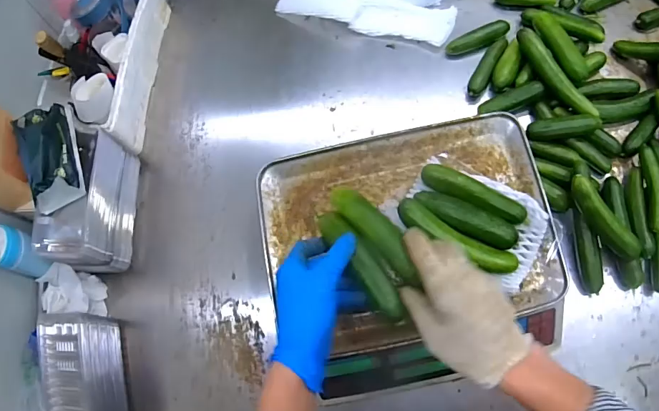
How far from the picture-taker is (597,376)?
0.499 metres

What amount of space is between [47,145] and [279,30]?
45.5cm

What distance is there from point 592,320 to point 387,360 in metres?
0.299

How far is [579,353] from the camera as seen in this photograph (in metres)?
0.515

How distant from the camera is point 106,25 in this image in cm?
67.9

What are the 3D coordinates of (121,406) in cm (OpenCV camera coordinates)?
(-33.4, 30.7, 57.5)

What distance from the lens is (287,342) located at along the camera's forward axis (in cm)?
36.2

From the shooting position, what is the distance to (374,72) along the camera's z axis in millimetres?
688

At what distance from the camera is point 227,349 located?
0.601 m

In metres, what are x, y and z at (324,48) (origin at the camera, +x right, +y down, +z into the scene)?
(-0.015, -0.270, 0.726)

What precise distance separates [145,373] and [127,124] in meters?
0.403

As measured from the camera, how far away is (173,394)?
0.604 meters

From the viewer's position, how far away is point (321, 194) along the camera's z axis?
1.727ft

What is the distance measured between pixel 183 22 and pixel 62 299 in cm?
59.3

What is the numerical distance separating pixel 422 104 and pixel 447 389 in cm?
42.3

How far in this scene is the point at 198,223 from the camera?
2.210 ft

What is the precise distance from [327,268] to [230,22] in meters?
0.623

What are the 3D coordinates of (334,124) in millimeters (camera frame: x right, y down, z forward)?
(6, -124, 672)
